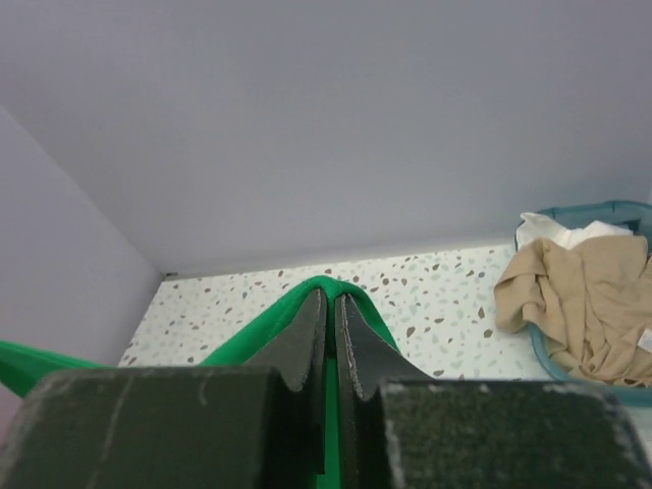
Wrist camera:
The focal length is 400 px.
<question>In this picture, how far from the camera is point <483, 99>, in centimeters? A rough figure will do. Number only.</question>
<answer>65</answer>
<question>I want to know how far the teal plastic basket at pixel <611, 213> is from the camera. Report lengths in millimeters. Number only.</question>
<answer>717</answer>
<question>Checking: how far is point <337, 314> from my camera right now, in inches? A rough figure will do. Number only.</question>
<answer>5</answer>
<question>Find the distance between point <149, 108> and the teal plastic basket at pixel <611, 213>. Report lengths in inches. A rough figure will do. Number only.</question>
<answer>35</answer>
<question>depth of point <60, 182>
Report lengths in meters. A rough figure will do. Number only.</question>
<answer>0.91</answer>
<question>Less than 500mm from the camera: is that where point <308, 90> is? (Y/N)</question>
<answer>N</answer>
